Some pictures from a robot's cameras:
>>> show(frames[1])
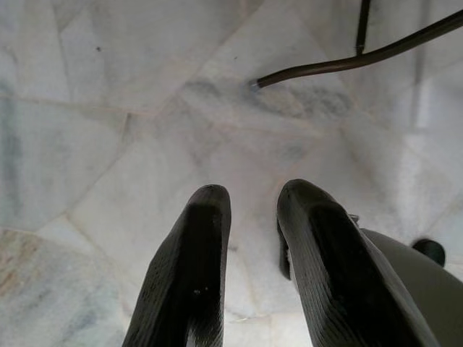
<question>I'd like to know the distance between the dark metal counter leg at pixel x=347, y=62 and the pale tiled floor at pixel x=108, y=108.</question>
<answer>~53.2 centimeters</answer>
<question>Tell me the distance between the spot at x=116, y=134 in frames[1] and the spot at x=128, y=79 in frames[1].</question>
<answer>Around 13.6 centimeters.</answer>
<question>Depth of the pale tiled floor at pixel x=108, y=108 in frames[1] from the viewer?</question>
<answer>Somewhere near 69.6 centimeters.</answer>
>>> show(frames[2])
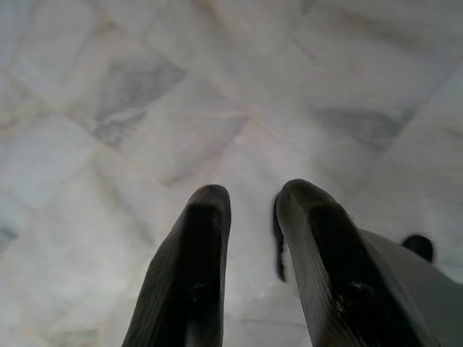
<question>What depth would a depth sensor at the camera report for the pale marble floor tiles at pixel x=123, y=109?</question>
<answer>It's 69.5 centimeters away.</answer>
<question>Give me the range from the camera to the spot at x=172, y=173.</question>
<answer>Close to 67.0 centimeters.</answer>
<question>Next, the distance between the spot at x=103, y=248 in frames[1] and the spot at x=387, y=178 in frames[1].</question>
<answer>Estimated: 65.9 centimeters.</answer>
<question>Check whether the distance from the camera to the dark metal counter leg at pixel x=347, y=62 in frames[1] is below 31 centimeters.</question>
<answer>no</answer>
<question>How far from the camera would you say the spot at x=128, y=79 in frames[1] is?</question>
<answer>70.1 centimeters or so.</answer>
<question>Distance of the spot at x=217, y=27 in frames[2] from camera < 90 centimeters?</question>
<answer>yes</answer>
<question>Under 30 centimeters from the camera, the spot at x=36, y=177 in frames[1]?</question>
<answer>no</answer>
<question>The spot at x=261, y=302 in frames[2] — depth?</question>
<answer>Close to 63.9 centimeters.</answer>
